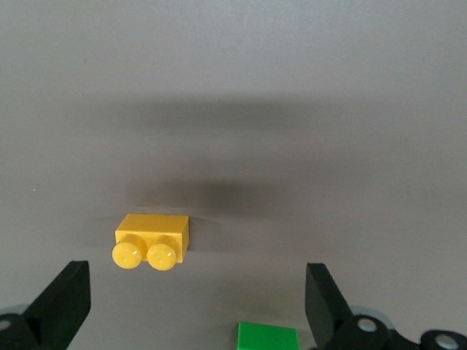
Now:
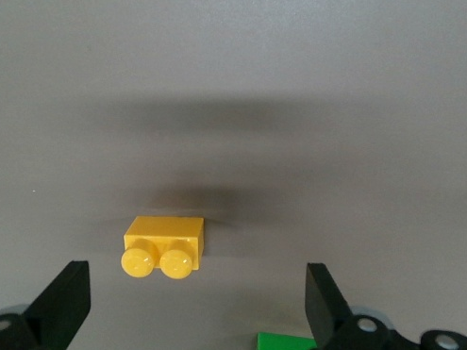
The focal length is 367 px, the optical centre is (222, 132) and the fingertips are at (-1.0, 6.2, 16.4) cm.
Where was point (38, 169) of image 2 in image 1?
[37, 169]
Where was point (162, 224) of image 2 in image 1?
[150, 221]
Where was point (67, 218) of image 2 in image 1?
[63, 215]
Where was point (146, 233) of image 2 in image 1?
[136, 229]
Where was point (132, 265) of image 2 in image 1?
[122, 257]
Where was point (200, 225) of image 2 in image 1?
[185, 223]
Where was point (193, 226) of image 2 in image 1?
[179, 224]
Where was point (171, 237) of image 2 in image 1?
[158, 232]
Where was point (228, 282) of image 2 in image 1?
[211, 274]
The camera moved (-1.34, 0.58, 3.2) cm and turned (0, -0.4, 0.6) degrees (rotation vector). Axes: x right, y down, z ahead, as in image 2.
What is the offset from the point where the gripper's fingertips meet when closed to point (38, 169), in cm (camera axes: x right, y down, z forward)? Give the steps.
In image 1: (37, 169)
Lens distortion: small
Corrected for the turn = (37, 169) rotated by (0, 0.4, -0.6) degrees = (41, 171)
Shift in x = 41 - 38 = 3 px, too small to triangulate
Depth by eye ≈ 33.0 cm
Right of the camera ≈ -16.7 cm
Down from the camera ≈ 3.4 cm
From the fingertips = (right, down, depth) - fingertips = (-16.7, 3.4, 33.0) - (-1.0, 6.2, 16.4) = (-15.7, -2.8, 16.6) cm
Between the fingers? no
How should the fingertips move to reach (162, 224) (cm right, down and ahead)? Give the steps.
In image 1: (150, 221)
Lens distortion: small
Corrected for the turn = (150, 221) rotated by (0, 0.4, -0.6) degrees = (154, 222)
Shift in x = 154 - 162 = -8 px, too small to triangulate
Depth by eye ≈ 31.9 cm
Right of the camera = (x - centre x) × depth / focal length = (162 - 222) × 31.9 / 367 = -5.2 cm
Down from the camera = (y - centre y) × depth / focal length = (224 - 132) × 31.9 / 367 = 8.0 cm
From the fingertips = (right, down, depth) - fingertips = (-5.2, 8.0, 31.9) - (-1.0, 6.2, 16.4) = (-4.2, 1.8, 15.5) cm
Between the fingers? no
